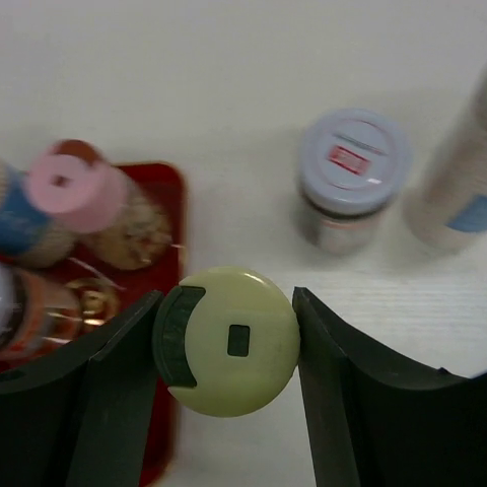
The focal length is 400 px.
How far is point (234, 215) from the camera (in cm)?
32.4
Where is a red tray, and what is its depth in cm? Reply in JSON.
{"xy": [164, 193], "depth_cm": 33.5}
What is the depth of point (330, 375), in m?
0.084
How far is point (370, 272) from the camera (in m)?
0.296
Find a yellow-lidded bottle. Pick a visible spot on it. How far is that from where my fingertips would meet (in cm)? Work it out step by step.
Where the fingertips would meet: at (228, 299), depth ≈ 14.9 cm
Yellow-lidded bottle: at (228, 345), depth ≈ 12.2 cm
Ahead = object depth − fingertip depth = 12.2 − 14.9 = -2.7 cm
Right of the fingertips ≈ 0.1 cm
Down from the fingertips ≈ 1.1 cm
Straight-line distance = √(ahead² + right² + down²) = √((-2.7)² + 0.1² + 1.1²) = 2.9 cm
